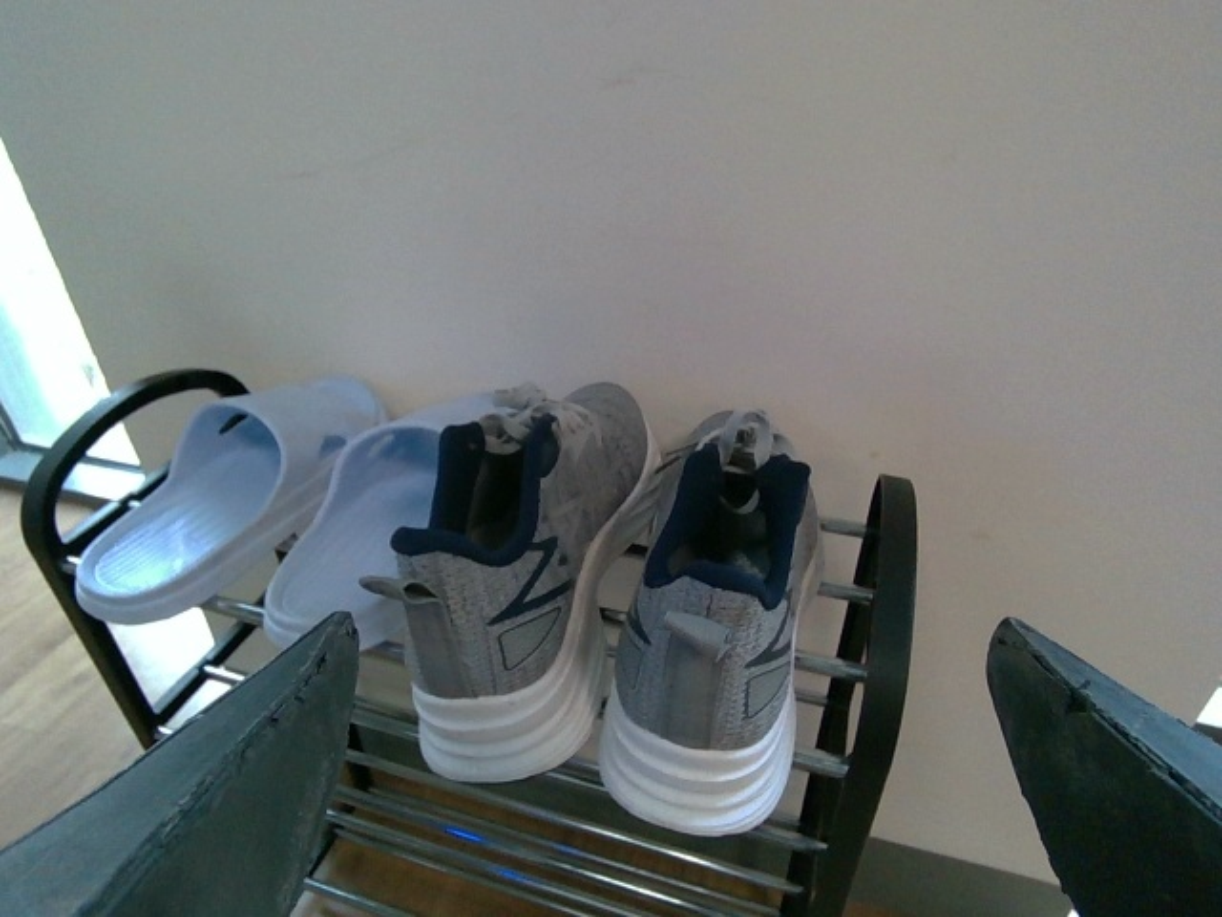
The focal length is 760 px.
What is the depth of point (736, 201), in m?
0.434
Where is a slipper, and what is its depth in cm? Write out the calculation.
Pixel: (193, 520)
Endpoints: (127, 624), (322, 379)
Apparent size = sqrt((322 - 127)^2 + (624 - 379)^2) = 313 px
Actual size ≈ 20.3 cm
Distance = focal length * actual size / apparent size = 760 * 20.3 / 313 = 49.3 cm
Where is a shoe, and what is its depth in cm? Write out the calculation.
Pixel: (697, 730)
Endpoints: (633, 608), (793, 634)
Apparent size = sqrt((793 - 633)^2 + (634 - 608)^2) = 162 px
Actual size ≈ 6.1 cm
Distance = focal length * actual size / apparent size = 760 * 6.1 / 162 = 28.6 cm
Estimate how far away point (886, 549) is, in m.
0.376
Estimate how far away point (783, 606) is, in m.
0.275
